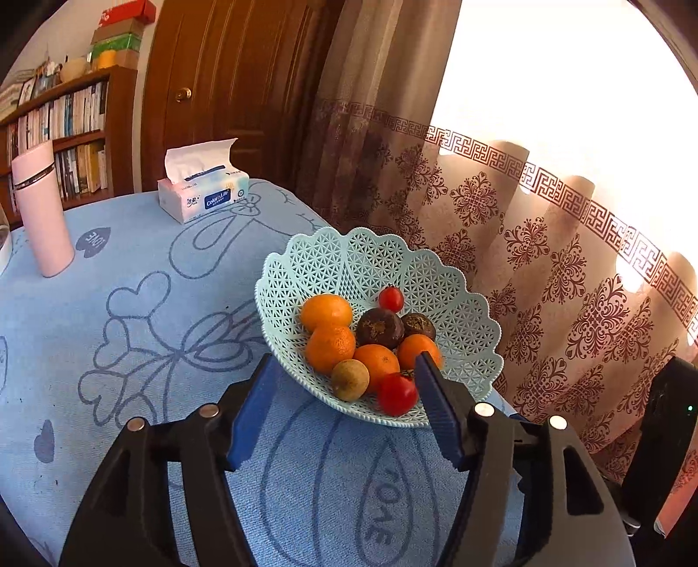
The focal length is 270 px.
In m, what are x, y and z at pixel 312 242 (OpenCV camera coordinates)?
(-0.034, -0.045, 0.263)

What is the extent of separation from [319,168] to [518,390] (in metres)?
0.89

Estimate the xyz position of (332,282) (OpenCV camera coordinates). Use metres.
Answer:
(-0.015, -0.006, 0.277)

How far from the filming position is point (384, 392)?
0.536ft

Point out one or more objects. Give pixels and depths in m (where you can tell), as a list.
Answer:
- patterned curtain [545,271]: 0.446 m
- pink tumbler [42,210]
- pale green lattice basket [362,257]: 0.296 m
- tissue pack [203,188]: 0.320 m
- tan round fruit [350,380]: 0.163 m
- bookshelf [66,131]

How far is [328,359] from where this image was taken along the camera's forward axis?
0.18 m

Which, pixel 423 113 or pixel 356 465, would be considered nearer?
pixel 356 465

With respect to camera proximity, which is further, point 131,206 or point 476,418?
point 131,206

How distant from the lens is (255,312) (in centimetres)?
23.7

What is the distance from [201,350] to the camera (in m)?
0.19

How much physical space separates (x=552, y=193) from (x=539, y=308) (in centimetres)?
21.9

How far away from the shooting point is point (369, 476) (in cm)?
14.7

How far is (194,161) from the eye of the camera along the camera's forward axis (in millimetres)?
322

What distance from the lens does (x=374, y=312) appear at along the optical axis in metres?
0.23

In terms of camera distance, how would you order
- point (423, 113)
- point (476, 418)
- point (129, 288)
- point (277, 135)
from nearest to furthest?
point (476, 418), point (129, 288), point (423, 113), point (277, 135)

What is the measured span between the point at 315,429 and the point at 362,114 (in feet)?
2.83

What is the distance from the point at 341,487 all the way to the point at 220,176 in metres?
0.40

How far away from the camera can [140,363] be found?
161 mm
